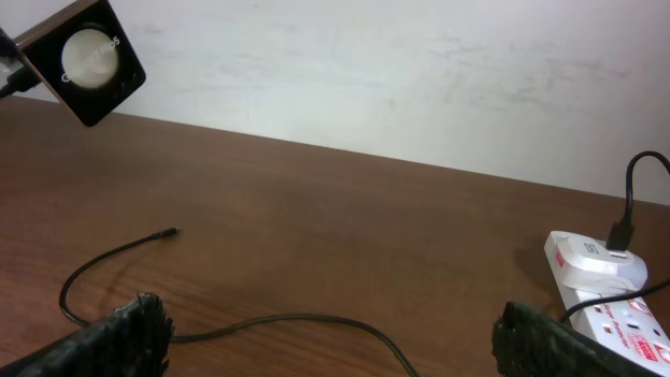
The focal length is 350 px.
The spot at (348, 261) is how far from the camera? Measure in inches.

15.0 inches

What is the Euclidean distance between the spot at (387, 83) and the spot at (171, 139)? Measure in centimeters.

40.7 centimeters

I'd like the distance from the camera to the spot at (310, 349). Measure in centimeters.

28.2 centimeters

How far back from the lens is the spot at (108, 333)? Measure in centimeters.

7.2 centimeters

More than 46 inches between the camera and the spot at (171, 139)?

no

